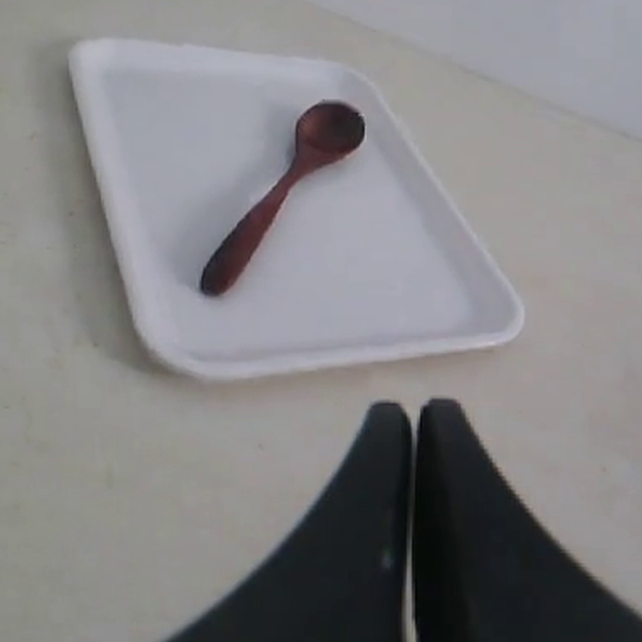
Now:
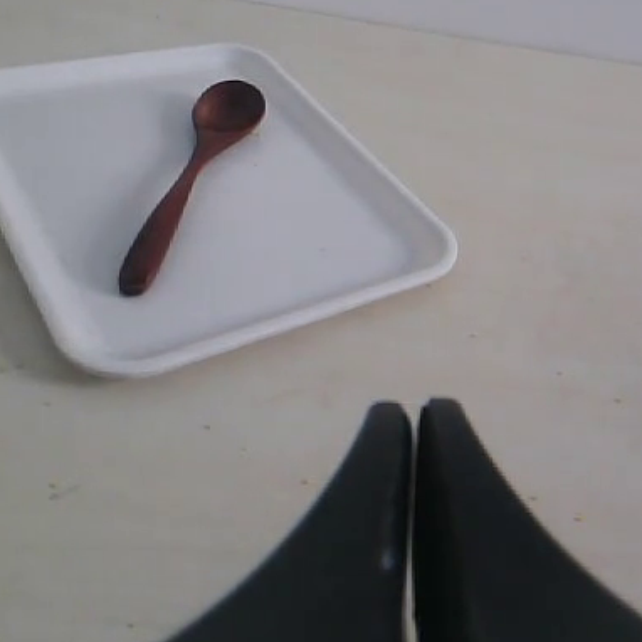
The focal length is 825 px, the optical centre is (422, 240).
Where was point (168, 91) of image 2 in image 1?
[277, 99]
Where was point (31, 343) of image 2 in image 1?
[110, 320]
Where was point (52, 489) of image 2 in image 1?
[107, 474]
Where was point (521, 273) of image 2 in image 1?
[582, 359]
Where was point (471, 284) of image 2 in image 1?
[532, 360]
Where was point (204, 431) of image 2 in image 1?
[257, 448]
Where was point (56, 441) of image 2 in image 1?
[118, 425]
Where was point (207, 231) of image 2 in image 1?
[291, 246]
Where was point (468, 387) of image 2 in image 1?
[514, 465]
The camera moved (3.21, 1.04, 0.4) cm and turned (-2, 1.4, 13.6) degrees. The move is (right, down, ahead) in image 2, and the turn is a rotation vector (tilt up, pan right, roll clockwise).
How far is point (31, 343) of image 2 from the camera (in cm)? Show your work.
Match in image 1: (110, 320)
Lens distortion: small
With the camera's turn undone = (110, 320) rotated by (2, -1.4, -13.6) degrees = (113, 366)
Parallax in x = 113 − 31 = 82 px
Pixels from centre = 113 − 422 = -309 px
Depth = (focal length × move right − pixels from centre × move ahead) ÷ parallax = (825 × 3.21 − (-309) × 0.4) ÷ 82 = (2648.25 − (-123.6)) ÷ 82 = 2771.85 ÷ 82 = 33.8 cm
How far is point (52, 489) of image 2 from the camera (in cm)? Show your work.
Match in image 1: (107, 474)
Lens distortion: small
With the camera's turn undone = (107, 474) rotated by (2, -1.4, -13.6) degrees = (148, 515)
Parallax in x = 148 − 52 = 96 px
Pixels from centre = 148 − 422 = -274 px
Depth = (focal length × move right − pixels from centre × move ahead) ÷ parallax = (825 × 3.21 − (-274) × 0.4) ÷ 96 = (2648.25 − (-109.6)) ÷ 96 = 2757.85 ÷ 96 = 28.7 cm
